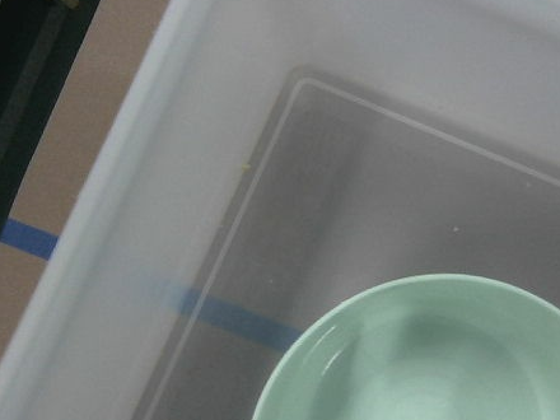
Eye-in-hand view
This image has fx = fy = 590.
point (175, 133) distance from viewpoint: 16 cm
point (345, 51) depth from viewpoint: 22 cm
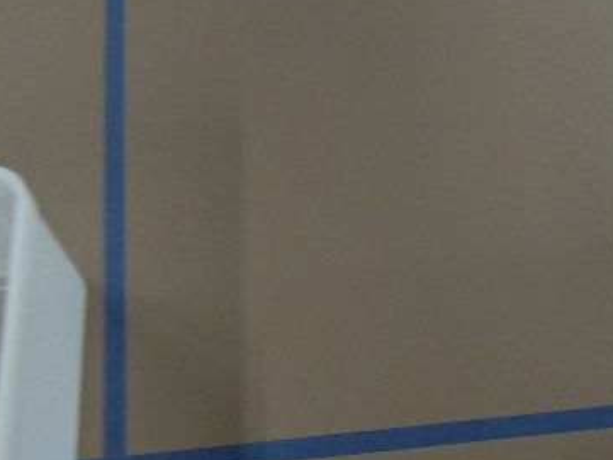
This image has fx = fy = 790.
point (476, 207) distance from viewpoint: 38 cm
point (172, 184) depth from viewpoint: 39 cm
